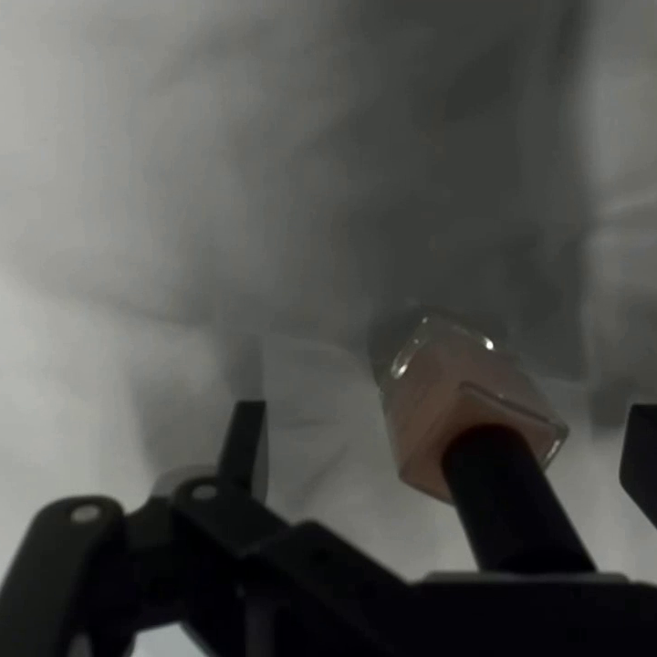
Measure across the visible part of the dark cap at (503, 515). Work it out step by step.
True span ≈ 1.8 cm
Edge pixels: (467, 536), (552, 489)
Span in the image = √((552 - 467)² + (536 - 489)²) = 97 px
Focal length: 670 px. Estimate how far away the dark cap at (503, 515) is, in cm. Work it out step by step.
Depth = focal length · true span / span in the image = 670 · 1.8 / 97 = 12.4 cm
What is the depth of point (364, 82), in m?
0.146
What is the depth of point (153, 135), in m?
0.149
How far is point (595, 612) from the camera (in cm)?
9.0
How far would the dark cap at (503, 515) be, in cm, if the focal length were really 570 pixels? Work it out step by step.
Depth = focal length · true span / span in the image = 570 · 1.8 / 97 = 10.6 cm
